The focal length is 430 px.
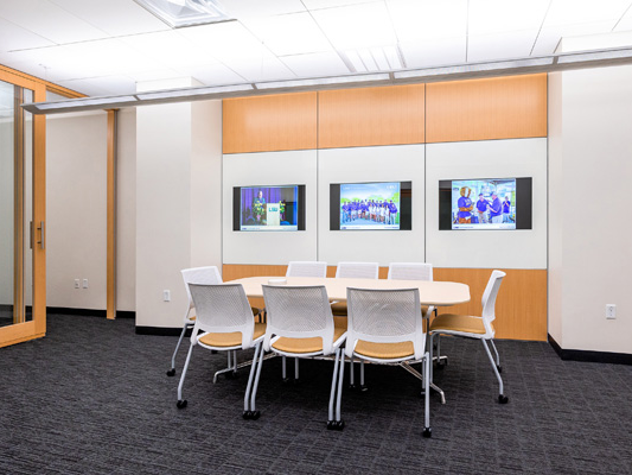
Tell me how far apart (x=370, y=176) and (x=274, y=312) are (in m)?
3.06

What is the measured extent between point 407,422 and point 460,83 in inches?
161

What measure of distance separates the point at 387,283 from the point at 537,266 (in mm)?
2181

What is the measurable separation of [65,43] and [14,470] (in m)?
4.05

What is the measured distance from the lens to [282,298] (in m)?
2.94

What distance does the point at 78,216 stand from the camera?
6.99 meters

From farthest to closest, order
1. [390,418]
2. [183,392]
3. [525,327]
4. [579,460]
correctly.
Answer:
[525,327] → [183,392] → [390,418] → [579,460]

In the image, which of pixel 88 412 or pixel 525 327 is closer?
pixel 88 412

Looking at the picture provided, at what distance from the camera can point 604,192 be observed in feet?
13.9

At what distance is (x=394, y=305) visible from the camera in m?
2.71

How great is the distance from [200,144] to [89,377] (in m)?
3.12

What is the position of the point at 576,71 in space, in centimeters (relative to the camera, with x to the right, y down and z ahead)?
(264, -167, 432)

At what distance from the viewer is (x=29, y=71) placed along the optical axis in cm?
532

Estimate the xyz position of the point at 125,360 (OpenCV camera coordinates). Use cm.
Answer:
(-195, 125, 443)

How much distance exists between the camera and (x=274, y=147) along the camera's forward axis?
235 inches

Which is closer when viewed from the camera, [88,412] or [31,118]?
[88,412]

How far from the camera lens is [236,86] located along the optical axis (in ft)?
13.9

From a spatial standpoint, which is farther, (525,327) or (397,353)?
(525,327)

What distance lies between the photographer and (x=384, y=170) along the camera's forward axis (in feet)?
18.1

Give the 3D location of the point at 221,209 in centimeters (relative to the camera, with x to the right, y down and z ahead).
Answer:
(-135, -40, 618)

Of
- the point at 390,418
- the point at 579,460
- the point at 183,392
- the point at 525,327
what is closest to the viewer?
the point at 579,460

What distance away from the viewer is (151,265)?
18.7 feet

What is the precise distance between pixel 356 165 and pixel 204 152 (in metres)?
2.04
